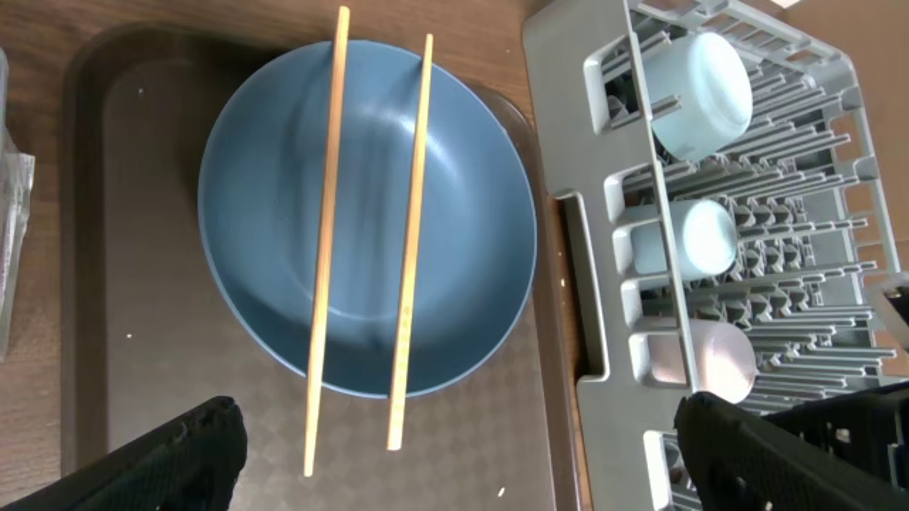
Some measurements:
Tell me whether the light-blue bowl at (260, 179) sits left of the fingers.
Yes
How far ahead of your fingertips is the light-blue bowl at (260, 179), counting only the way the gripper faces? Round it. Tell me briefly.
Around 0.18 m forward.
